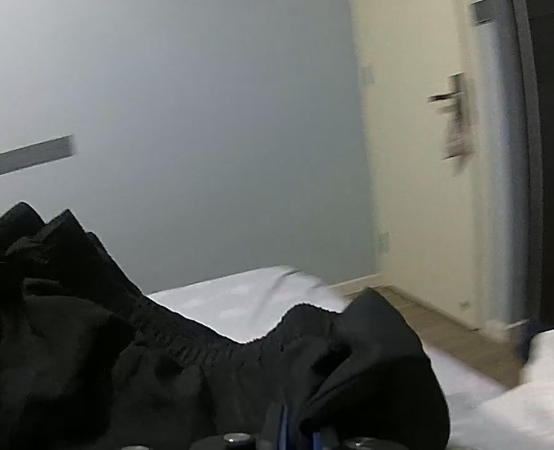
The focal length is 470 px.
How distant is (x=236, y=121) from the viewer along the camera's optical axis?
7.985ft

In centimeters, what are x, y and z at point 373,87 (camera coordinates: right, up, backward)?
(53.4, 80.9, -261.0)

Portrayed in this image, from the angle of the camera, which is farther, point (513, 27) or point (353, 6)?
point (353, 6)

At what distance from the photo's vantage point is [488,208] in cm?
202.4

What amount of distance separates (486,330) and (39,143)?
2.35 meters

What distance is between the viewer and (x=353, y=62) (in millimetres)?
2651

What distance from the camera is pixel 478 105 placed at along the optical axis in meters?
1.98

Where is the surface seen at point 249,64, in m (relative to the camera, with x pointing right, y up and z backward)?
(-0.154, 0.866, -2.436)

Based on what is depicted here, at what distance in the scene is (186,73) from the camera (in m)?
2.31

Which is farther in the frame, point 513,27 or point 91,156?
point 91,156

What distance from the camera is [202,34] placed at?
232.2 centimetres

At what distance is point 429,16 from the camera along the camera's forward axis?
213.5 cm

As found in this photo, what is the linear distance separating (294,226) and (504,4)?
159.4cm

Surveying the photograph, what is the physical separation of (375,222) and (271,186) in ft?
2.27

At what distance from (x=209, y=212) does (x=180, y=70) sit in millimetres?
755

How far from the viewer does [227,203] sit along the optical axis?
2.45m

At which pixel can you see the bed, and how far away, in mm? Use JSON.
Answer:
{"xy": [234, 295], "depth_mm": 1370}
